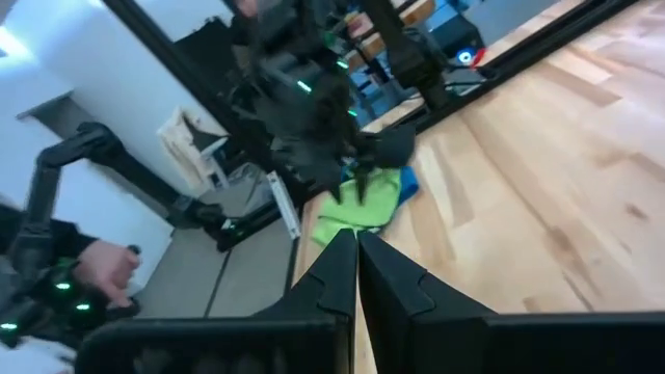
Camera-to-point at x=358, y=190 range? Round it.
About 45 cm.

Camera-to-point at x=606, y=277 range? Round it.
About 29 cm.

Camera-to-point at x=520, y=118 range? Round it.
About 52 cm.

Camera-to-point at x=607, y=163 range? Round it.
About 37 cm.

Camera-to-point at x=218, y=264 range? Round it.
About 291 cm.

